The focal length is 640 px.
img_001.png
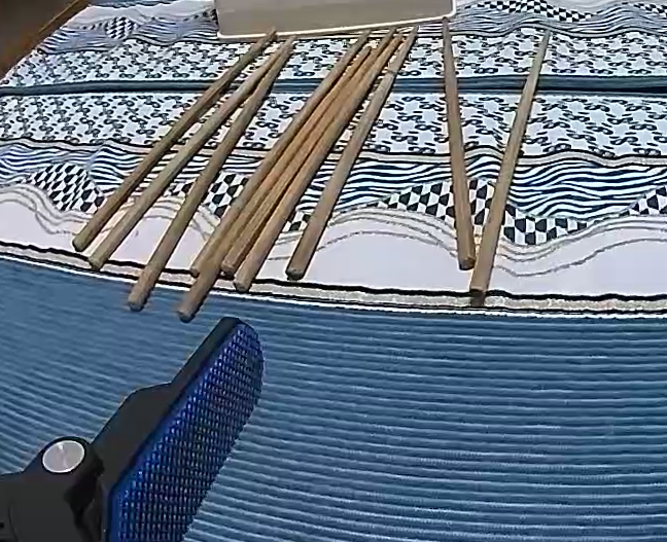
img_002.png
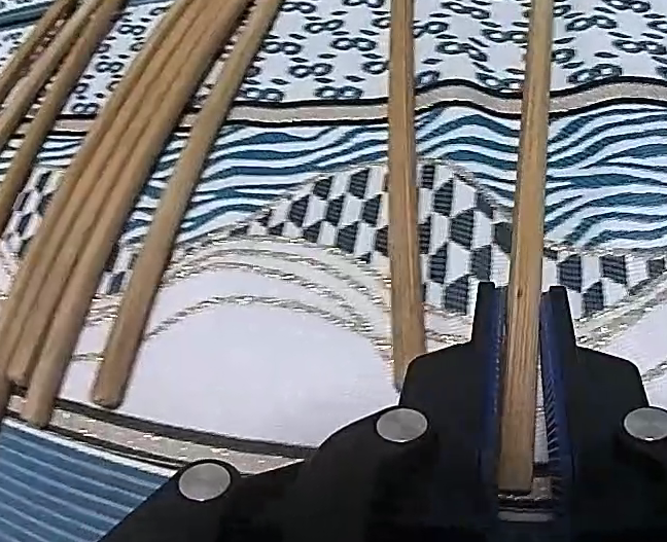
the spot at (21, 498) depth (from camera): 5.9 inches
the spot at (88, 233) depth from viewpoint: 7.1 inches
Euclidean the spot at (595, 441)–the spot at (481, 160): 3.6 inches
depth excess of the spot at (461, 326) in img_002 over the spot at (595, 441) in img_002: 2.3 inches
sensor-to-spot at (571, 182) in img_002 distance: 5.6 inches
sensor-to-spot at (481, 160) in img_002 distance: 6.0 inches
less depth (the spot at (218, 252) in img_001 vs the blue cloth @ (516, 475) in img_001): the blue cloth @ (516, 475) in img_001
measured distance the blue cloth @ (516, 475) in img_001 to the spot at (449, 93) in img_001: 9.4 inches
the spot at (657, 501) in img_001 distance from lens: 7.3 inches
